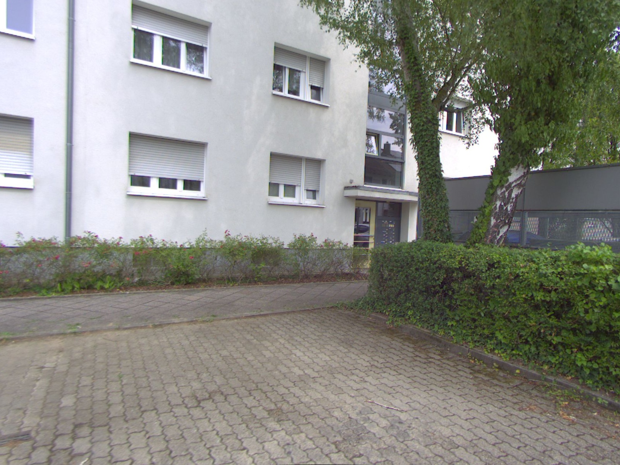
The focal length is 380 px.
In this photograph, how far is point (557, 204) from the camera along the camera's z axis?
17.2 ft

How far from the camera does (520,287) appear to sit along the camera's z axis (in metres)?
4.11

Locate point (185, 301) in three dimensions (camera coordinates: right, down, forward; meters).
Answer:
(-2.16, 1.16, 6.73)

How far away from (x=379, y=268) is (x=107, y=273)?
596 cm

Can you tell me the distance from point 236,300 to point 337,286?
270 cm

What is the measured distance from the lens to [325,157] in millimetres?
11047

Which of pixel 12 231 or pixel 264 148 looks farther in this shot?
pixel 264 148

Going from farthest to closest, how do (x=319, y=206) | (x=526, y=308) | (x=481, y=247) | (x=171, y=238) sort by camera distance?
(x=319, y=206) → (x=171, y=238) → (x=481, y=247) → (x=526, y=308)

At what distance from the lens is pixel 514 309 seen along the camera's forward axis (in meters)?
4.09

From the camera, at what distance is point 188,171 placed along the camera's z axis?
31.4ft

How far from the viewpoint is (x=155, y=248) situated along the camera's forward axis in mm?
8344

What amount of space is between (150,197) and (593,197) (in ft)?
27.6

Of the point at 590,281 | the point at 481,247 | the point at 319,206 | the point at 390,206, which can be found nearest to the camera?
the point at 590,281

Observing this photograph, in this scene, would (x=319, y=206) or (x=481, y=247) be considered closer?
(x=481, y=247)

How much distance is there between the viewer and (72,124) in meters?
8.15

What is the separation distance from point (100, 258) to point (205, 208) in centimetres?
259

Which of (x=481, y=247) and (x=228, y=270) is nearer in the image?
(x=481, y=247)

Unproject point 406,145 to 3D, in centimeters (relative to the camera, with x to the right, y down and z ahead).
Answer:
(160, -139, 628)

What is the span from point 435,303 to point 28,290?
7.00 m

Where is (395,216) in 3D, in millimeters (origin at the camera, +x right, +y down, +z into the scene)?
(2953, -535, 13115)

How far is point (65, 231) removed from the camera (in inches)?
320

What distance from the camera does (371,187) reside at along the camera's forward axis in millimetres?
11895

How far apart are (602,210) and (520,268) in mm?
1597
